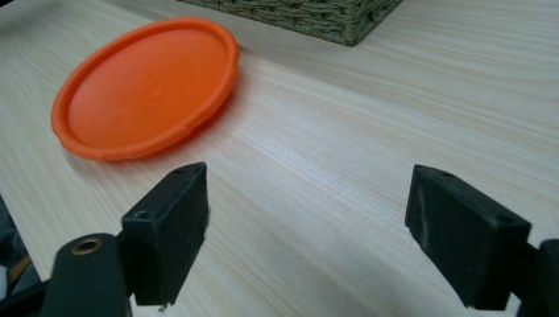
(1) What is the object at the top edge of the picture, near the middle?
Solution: A green woven basket
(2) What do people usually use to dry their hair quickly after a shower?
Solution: A hair dryer
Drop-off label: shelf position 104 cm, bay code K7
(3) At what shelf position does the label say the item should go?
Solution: The label says it should go at shelf position 104 cm.
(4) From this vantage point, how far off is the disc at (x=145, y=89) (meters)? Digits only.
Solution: 0.238
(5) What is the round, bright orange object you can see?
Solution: A shallow plate or lid
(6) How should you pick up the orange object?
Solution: Grip it gently by the rim
